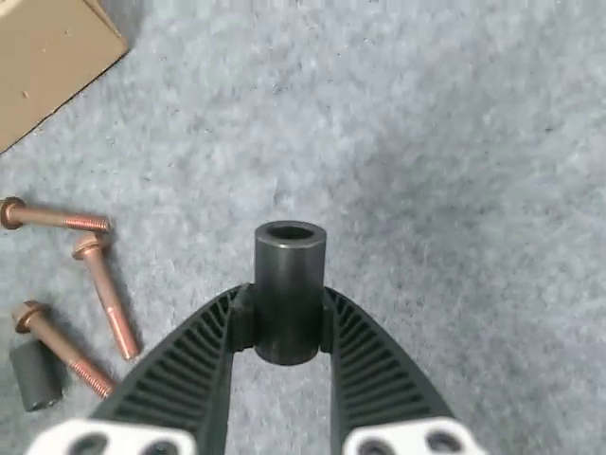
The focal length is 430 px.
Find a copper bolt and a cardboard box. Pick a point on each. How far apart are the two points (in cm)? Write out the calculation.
Copper bolt: pixel (28, 315), depth ≈ 23.7 cm
Cardboard box: pixel (58, 43), depth ≈ 25.0 cm
Offset in the image plane ≈ 15.7 cm
Depth offset = 25.0 - 23.7 = 1.3 cm
Distance = √(offset in the image plane² + depth offset²) = √(15.7² + 1.3²) = 15.8 cm
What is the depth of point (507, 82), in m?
0.23
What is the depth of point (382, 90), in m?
0.24
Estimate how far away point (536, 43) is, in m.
0.23
